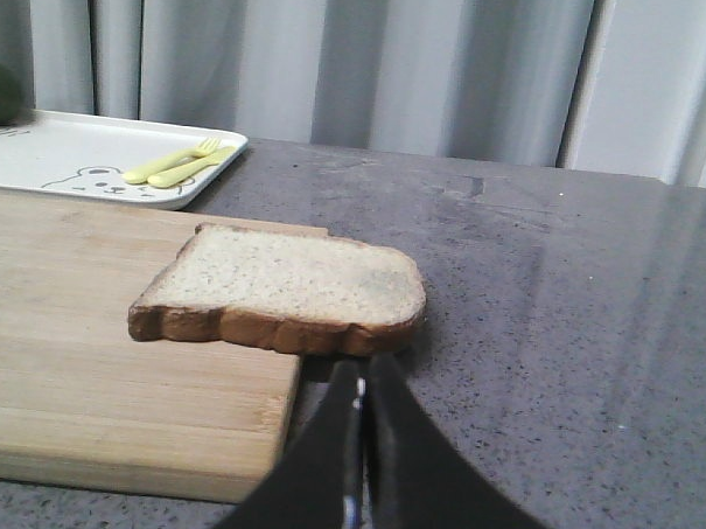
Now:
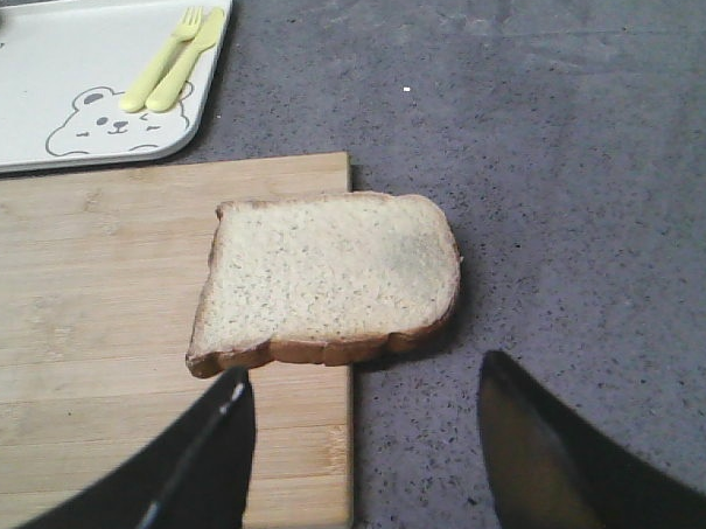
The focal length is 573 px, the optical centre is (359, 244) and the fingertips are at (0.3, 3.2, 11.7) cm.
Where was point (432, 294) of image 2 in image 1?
[396, 307]
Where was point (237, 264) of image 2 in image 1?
[206, 259]
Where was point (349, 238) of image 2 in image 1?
[321, 261]
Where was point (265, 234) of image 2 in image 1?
[240, 246]
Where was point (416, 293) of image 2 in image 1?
[380, 304]
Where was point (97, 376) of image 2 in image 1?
[22, 323]
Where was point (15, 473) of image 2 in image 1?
out of view
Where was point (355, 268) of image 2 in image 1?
[323, 279]
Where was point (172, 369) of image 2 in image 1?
[106, 330]
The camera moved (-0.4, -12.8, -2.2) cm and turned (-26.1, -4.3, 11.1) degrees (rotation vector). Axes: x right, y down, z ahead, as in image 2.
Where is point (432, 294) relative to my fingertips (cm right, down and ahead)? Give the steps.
In image 1: (396, 307)
Lens distortion: small
Without the rotation = (396, 307) rotated by (26.1, 4.3, -11.1) degrees = (429, 25)
Disparity in y = 25 − 294 = -269 px
Pixels from centre = 25 − 244 = -219 px
Depth = (focal length × move down − pixels from centre × move ahead) / disparity = (573 × (-12.8) − (-219) × (-2.2)) / (-269) = (-7334.4 − 481.8) / (-269) = -7816.2 / (-269) = 29.1 cm
Right of the camera = (x − centre x) × depth / focal length = (432 − 359) × 29.1 / 573 = 3.7 cm
Down from the camera = (y − centre y) × depth / focal length = (294 − 244) × 29.1 / 573 = 2.5 cm
From the fingertips = (right, down, depth) − fingertips = (3.7, 2.5, 29.1) − (0.3, 3.2, 11.7) = (3.4, -0.7, 17.4) cm
Between the fingers? no
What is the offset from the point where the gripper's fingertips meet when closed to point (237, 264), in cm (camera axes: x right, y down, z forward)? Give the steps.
In image 1: (206, 259)
Lens distortion: small
Without the rotation = (206, 259) rotated by (26.1, 4.3, -11.1) degrees = (220, 14)
Disparity in y = 14 − 264 = -250 px
Pixels from centre = 14 − 244 = -230 px
Depth = (focal length × move down − pixels from centre × move ahead) / disparity = (573 × (-12.8) − (-230) × (-2.2)) / (-250) = (-7334.4 − 506) / (-250) = -7840.4 / (-250) = 31.4 cm
Right of the camera = (x − centre x) × depth / focal length = (237 − 359) × 31.4 / 573 = -6.7 cm
Down from the camera = (y − centre y) × depth / focal length = (264 − 244) × 31.4 / 573 = 1.1 cm
From the fingertips = (right, down, depth) − fingertips = (-6.7, 1.1, 31.4) − (0.3, 3.2, 11.7) = (-7.0, -2.1, 19.7) cm
Between the fingers? no
